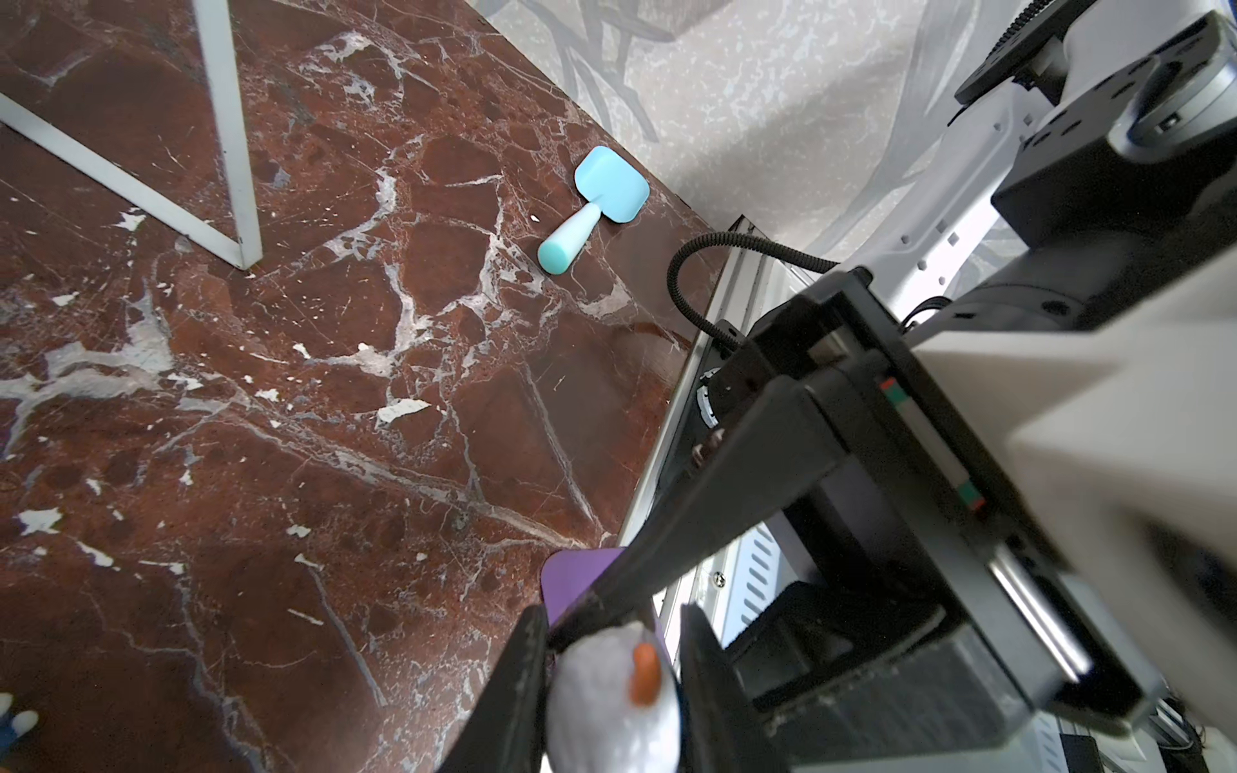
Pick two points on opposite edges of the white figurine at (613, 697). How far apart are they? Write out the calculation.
Real size ≈ 2.1 cm
Opposite edges: (548, 697), (677, 697)
Apparent size = 677 - 548 = 129 px
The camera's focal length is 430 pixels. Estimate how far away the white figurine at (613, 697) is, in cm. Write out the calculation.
Depth = focal length × real size / apparent size = 430 × 2.1 / 129 = 7.0 cm
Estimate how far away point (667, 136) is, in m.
0.560
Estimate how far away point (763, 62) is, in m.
0.477
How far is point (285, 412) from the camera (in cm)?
22.1
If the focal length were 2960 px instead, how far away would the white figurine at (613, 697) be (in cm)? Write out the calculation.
Depth = focal length × real size / apparent size = 2960 × 2.1 / 129 = 48.2 cm
